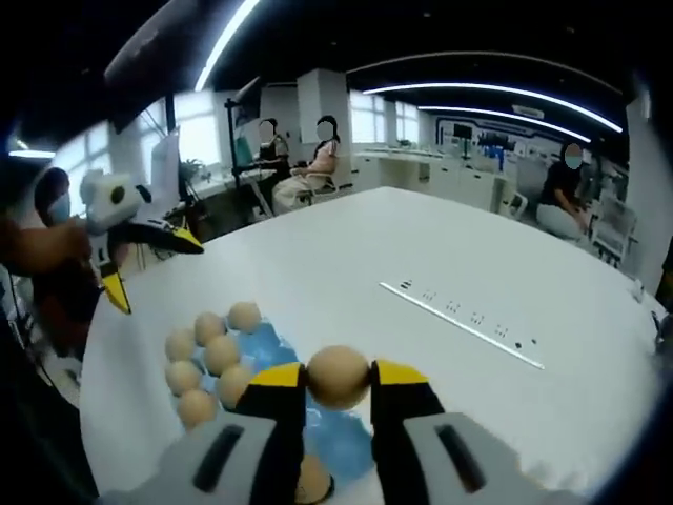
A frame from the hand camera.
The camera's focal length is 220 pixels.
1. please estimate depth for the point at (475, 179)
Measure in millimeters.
1892
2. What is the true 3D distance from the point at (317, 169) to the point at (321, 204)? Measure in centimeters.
146.4
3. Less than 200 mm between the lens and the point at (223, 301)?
No.
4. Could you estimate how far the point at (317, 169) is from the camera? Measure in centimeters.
203.8
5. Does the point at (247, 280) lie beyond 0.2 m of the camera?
Yes.
